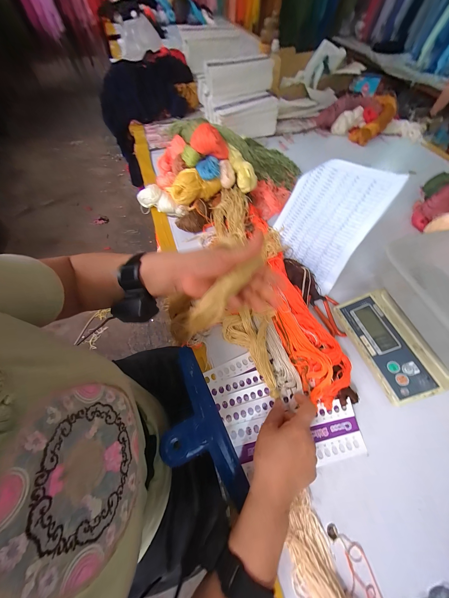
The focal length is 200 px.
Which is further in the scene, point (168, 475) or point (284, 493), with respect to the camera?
point (168, 475)

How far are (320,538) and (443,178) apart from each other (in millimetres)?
922

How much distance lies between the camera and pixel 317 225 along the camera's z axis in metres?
0.474

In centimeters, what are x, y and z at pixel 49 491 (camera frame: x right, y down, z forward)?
(-13.3, 14.6, 15.5)

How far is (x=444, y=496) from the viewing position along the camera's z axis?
321 mm

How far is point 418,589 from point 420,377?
0.278 metres

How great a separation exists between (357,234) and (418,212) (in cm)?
33.2

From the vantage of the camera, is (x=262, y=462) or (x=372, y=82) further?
(x=372, y=82)

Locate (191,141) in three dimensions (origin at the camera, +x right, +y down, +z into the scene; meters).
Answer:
(-0.080, -0.383, 0.497)

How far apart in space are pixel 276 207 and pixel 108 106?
0.785m

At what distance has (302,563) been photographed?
27.0 centimetres

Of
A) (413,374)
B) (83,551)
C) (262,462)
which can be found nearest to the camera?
(83,551)

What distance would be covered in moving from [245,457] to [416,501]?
277mm

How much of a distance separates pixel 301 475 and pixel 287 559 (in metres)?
0.129

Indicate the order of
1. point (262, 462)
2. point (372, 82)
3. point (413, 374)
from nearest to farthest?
1. point (262, 462)
2. point (413, 374)
3. point (372, 82)

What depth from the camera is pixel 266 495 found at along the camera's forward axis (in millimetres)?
247

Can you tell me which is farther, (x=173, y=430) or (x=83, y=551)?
(x=173, y=430)

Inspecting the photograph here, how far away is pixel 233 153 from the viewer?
1.784 ft

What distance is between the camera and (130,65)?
836 mm

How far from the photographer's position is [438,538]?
0.297m

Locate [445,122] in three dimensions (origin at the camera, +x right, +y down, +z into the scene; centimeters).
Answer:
(187.9, -150.4, 173.0)

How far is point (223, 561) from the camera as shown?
220 mm

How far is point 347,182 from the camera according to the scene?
447 millimetres
